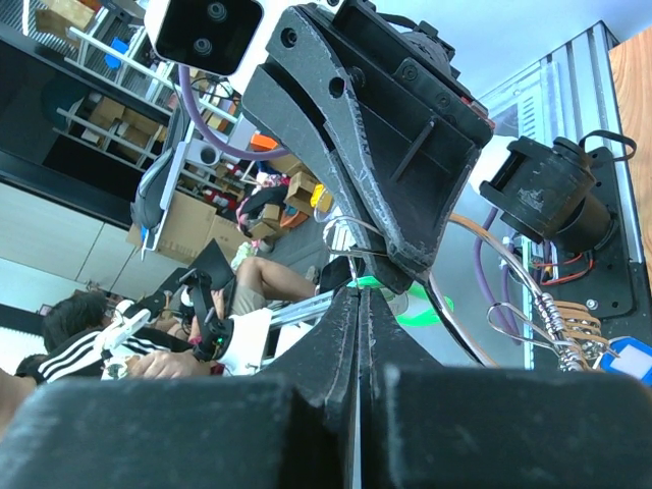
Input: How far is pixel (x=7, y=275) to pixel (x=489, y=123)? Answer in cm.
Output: 442.4 centimetres
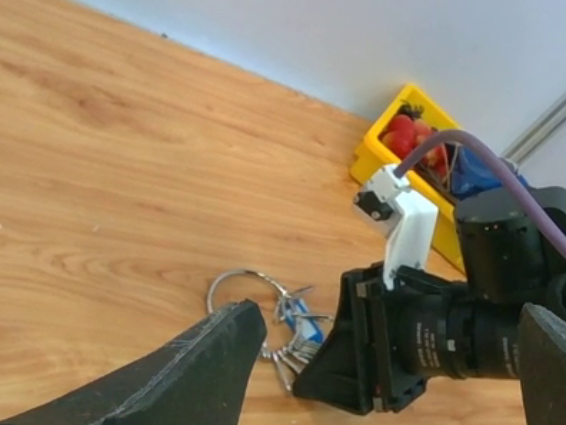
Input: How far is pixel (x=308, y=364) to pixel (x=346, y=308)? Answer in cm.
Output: 10.7 centimetres
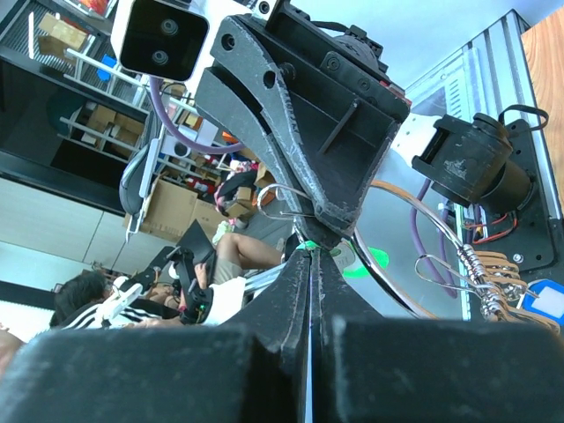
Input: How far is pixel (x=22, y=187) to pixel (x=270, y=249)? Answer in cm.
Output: 271.5 centimetres
